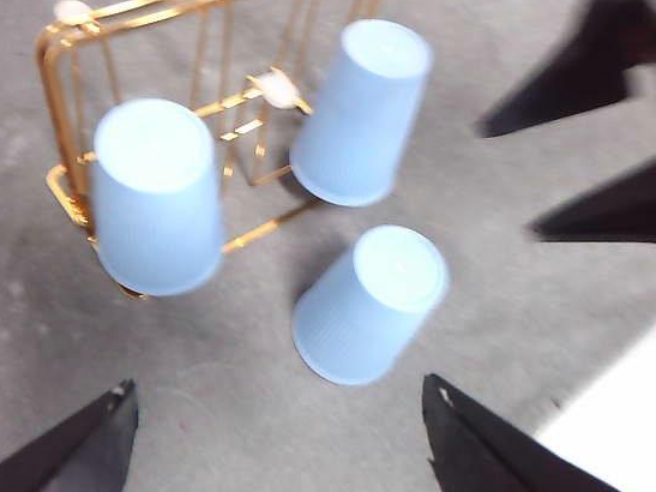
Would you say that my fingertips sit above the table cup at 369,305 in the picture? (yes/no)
No.
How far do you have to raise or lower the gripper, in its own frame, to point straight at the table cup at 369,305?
The gripper should go 0.058 m down.
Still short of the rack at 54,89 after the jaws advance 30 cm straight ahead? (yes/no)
no
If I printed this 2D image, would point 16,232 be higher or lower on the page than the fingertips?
Point 16,232 is higher in the 2D image.
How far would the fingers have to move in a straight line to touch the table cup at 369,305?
Distance is 0.189 m.
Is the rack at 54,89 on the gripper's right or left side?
Easy: left.
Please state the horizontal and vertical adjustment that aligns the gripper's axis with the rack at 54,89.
Move 0.117 m left and 0.056 m up.
